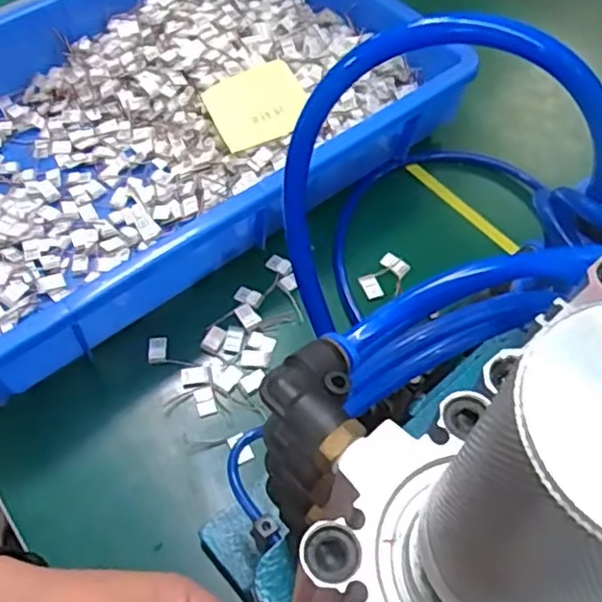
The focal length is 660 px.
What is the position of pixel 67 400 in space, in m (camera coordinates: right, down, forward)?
(-0.157, 0.066, 0.429)

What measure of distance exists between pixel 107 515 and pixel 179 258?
16.5 cm

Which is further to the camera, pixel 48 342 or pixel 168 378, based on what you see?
pixel 168 378

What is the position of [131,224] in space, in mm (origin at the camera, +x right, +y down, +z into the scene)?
(-133, -59, 499)

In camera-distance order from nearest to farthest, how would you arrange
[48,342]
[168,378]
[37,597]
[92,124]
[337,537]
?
1. [337,537]
2. [37,597]
3. [48,342]
4. [168,378]
5. [92,124]

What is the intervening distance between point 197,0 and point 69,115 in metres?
0.16

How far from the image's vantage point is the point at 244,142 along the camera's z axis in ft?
1.63

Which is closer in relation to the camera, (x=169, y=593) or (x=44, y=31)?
(x=169, y=593)

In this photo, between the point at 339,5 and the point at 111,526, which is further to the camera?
the point at 339,5

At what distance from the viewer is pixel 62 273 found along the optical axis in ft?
1.55

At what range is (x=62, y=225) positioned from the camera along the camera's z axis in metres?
0.50

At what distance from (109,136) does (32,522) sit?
0.32 meters

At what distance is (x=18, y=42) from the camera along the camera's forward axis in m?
0.57

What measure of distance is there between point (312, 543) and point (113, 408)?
328 millimetres

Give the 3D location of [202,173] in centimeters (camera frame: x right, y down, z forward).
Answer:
(-7.9, -10.0, 51.0)

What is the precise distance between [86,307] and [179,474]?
0.12m

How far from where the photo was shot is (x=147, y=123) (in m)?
0.55

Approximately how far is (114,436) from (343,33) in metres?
0.39

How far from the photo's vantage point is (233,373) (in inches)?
17.47

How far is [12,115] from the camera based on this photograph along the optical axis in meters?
0.55

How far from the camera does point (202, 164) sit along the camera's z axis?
0.51 metres

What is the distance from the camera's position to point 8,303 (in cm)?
45.9

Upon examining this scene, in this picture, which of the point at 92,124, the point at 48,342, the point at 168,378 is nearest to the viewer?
the point at 48,342
